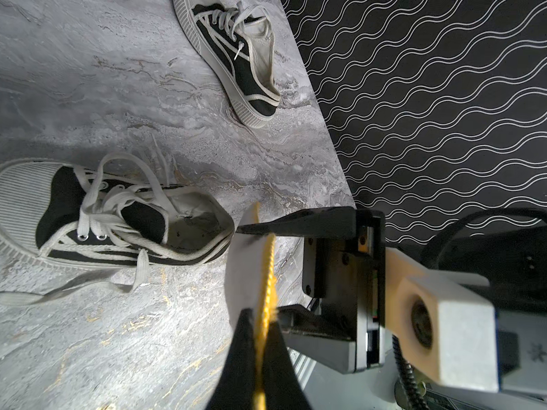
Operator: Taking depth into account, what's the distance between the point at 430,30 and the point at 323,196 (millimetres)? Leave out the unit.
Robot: 403
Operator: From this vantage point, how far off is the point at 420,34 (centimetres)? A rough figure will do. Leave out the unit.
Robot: 51
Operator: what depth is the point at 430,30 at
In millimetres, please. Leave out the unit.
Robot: 494
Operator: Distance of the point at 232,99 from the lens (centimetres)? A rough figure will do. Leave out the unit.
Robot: 39
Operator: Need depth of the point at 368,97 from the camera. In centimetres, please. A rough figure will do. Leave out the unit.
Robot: 62
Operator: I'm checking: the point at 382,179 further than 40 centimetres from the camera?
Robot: Yes
